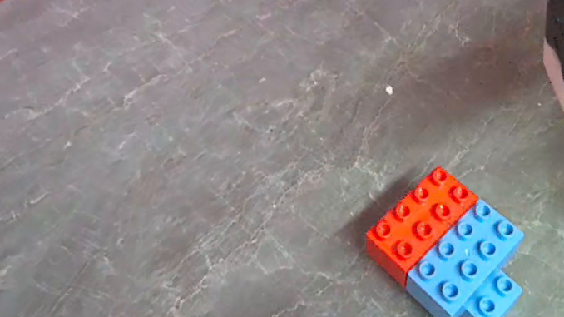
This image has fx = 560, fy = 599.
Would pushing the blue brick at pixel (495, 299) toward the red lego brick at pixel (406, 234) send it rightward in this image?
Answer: No
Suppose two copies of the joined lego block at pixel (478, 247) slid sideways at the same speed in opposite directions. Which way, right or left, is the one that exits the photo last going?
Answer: Left
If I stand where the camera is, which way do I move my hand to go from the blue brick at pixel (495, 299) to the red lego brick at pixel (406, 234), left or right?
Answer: Left
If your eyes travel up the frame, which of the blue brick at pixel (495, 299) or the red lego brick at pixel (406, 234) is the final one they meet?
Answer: The red lego brick
